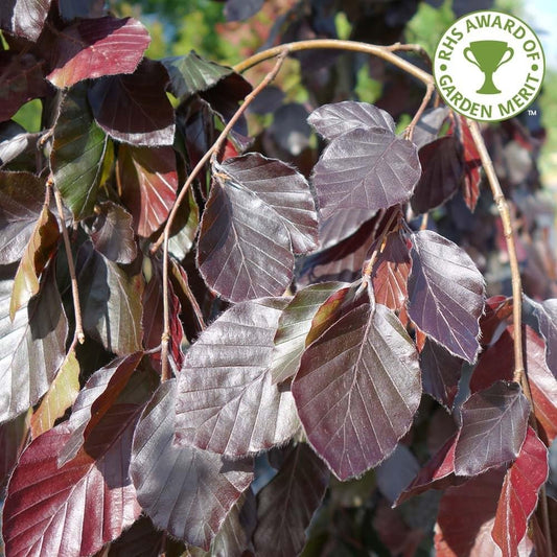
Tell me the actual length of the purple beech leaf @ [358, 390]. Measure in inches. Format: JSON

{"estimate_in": 3.0}

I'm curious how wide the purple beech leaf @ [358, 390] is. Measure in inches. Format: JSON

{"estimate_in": 2.1}

